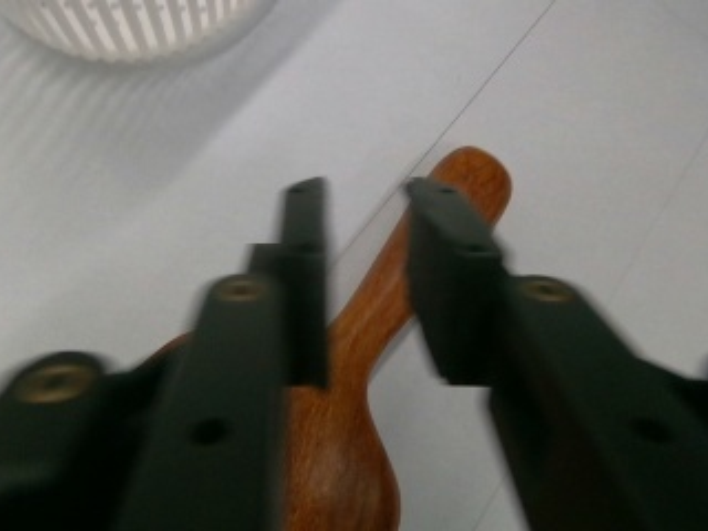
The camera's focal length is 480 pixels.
Prompt: Along the viewing direction, how far away is the surface at (151, 310)? Use cm. Roughly is fine.
Response: 16 centimeters

Prompt: I want to know how far the surface at (222, 111) is from the camera. Use cm. Roughly is fine.
Response: 18 centimeters

Prompt: Range to the surface at (85, 206)? Use cm. Roughly is fine.
Response: 16 centimeters

